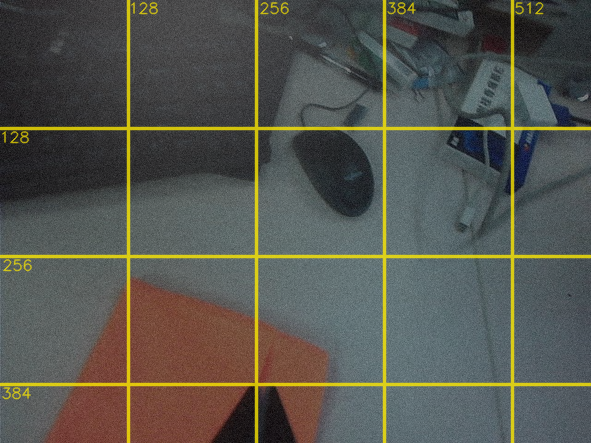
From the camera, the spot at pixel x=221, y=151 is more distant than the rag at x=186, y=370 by 7 cm.
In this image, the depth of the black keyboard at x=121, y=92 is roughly 38 cm.
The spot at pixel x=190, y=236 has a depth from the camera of 38 cm.
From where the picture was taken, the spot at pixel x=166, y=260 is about 37 cm away.
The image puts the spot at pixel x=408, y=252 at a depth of 42 cm.
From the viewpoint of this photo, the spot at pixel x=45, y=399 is 31 cm away.
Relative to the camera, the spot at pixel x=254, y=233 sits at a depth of 40 cm.
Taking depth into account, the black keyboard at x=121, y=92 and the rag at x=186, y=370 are 25 cm apart.
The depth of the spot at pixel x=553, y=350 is 40 cm.
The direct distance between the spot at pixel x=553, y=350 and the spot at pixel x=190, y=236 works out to 36 cm.
